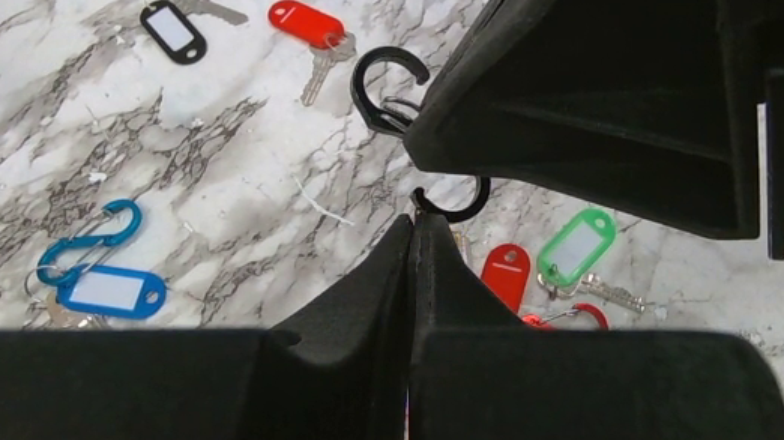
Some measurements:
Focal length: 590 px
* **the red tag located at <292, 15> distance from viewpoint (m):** 0.347
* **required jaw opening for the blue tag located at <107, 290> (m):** 0.022
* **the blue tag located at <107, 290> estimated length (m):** 0.045
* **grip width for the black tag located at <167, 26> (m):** 0.021
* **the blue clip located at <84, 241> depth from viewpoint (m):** 0.277
